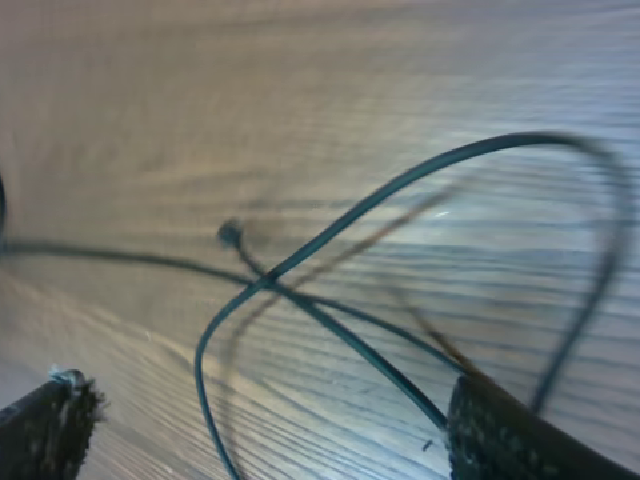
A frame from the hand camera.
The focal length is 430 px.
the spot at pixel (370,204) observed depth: 0.23 m
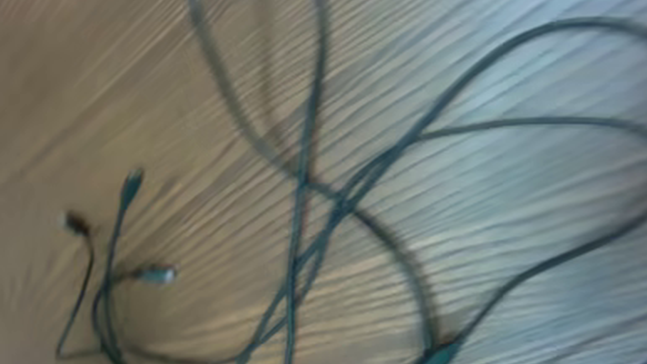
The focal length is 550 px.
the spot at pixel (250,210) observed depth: 0.41 m
